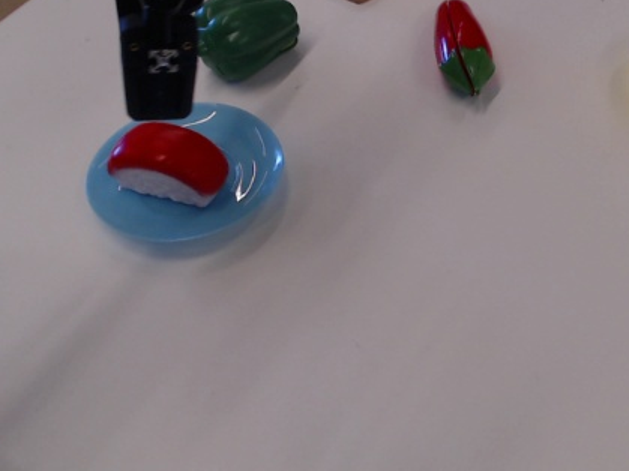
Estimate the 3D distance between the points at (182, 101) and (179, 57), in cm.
3.9
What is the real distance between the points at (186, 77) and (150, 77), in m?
0.014
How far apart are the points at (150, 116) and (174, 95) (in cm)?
1.4
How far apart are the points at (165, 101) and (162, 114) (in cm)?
0.7
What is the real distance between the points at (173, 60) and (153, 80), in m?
0.028
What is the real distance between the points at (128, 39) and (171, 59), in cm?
1.8
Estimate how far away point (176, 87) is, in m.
0.376
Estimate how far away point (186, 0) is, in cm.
33.8
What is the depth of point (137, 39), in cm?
34.5
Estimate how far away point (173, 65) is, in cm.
34.8
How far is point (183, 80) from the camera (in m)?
0.375
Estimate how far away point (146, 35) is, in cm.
34.4
